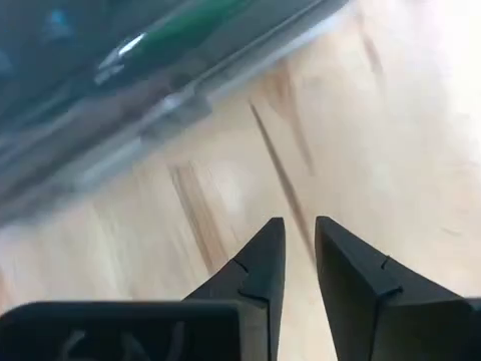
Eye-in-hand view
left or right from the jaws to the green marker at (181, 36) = left
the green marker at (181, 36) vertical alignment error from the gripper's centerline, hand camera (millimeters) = 65 up
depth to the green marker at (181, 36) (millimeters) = 143
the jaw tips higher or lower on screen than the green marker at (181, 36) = lower
